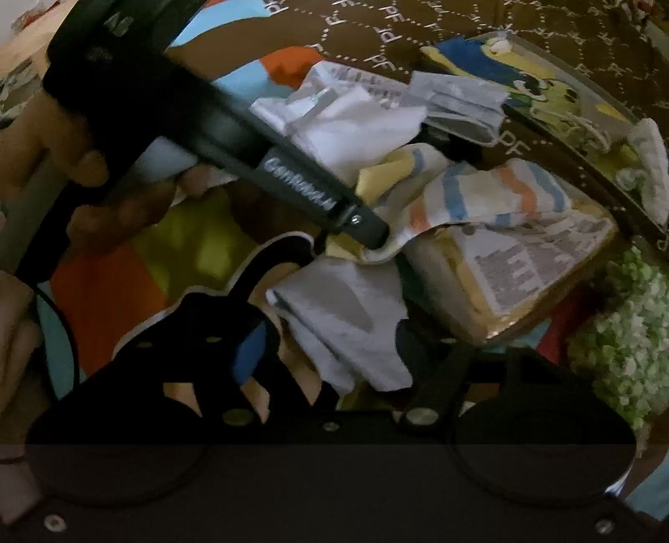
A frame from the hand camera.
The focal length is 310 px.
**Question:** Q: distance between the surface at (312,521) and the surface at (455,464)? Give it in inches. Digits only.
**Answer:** 1.0

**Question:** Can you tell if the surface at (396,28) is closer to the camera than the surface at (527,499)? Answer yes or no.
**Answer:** no

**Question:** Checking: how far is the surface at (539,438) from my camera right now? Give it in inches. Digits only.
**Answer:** 1.8

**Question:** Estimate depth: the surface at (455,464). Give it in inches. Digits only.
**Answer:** 1.7

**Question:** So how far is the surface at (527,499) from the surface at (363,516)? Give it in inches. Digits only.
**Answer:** 1.0

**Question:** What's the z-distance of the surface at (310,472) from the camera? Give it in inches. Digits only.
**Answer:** 1.7

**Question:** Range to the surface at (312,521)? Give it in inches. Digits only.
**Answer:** 1.4

